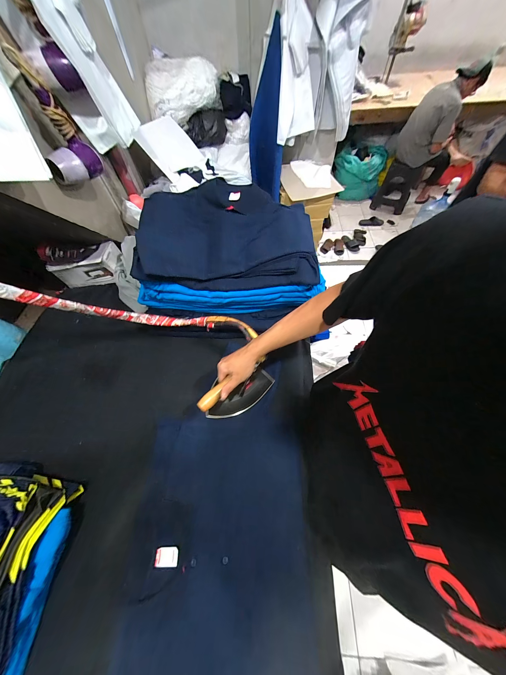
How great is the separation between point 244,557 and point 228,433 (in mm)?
249

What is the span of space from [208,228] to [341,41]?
1263 mm

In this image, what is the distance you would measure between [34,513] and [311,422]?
65.0 cm

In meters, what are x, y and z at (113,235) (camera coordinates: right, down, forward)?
(-0.555, -0.406, 0.862)

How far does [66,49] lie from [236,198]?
1.534 ft

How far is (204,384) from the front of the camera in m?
0.685

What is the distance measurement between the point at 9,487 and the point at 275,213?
955 mm

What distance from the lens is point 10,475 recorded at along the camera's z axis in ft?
1.694

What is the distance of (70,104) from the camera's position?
58.5 cm

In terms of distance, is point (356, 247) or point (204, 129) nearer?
point (204, 129)

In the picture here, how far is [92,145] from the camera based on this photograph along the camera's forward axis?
667 mm

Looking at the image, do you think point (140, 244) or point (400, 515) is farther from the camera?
point (140, 244)

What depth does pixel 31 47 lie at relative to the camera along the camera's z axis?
19.49 inches

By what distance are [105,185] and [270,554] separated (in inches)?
47.02

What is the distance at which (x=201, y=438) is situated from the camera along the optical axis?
57.9 cm

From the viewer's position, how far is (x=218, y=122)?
1057 mm

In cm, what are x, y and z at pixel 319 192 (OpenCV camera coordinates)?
(37.3, -81.4, 121.9)

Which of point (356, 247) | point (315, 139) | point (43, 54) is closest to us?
point (43, 54)

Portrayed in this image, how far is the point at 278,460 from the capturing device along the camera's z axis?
0.559 metres

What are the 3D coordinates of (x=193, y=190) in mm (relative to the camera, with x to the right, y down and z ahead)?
(-177, -437, 646)

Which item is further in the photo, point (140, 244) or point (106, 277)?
point (106, 277)

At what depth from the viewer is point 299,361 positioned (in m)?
0.711

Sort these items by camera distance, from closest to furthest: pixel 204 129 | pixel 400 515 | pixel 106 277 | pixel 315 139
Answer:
pixel 400 515 < pixel 106 277 < pixel 204 129 < pixel 315 139
